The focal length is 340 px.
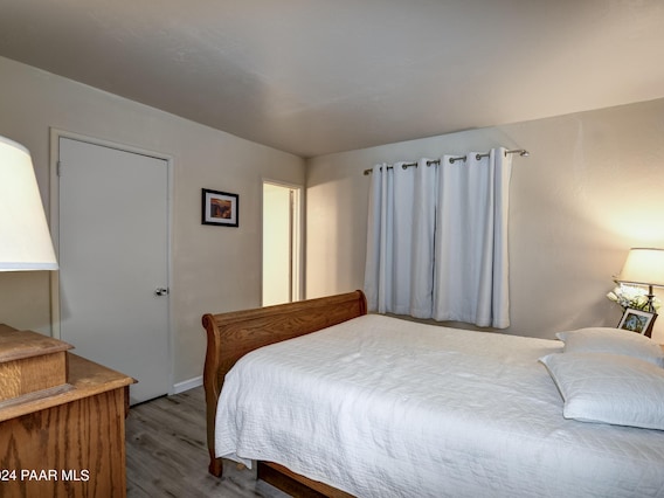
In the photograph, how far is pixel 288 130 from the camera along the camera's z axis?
3.29 meters

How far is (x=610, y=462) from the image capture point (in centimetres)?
98

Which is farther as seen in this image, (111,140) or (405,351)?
(111,140)

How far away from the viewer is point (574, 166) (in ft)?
8.73

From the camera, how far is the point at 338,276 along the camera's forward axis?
13.4 feet

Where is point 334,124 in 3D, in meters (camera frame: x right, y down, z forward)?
(0.03, -1.13, 3.12)

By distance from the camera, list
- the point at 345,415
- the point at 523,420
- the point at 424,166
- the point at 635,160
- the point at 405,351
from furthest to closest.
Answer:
the point at 424,166
the point at 635,160
the point at 405,351
the point at 345,415
the point at 523,420

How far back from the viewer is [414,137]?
342 cm

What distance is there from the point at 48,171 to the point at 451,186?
311cm

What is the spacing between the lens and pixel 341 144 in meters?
3.73

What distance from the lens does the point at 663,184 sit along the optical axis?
2.33 m

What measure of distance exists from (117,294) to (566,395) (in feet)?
9.58

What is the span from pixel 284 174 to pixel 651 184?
3.34 m

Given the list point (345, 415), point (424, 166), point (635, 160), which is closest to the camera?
point (345, 415)

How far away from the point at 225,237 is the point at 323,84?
5.94 feet

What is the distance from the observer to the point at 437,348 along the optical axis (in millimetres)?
2016

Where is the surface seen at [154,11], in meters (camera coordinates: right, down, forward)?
(-0.82, -1.10, 1.64)

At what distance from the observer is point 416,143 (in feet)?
11.5

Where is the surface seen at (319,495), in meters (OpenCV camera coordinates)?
(-0.05, 1.18, 1.65)

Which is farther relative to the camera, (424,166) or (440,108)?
(424,166)

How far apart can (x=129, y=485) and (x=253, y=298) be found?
1.98 metres

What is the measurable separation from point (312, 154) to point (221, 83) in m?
1.90

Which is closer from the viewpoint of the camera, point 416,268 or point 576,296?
point 576,296
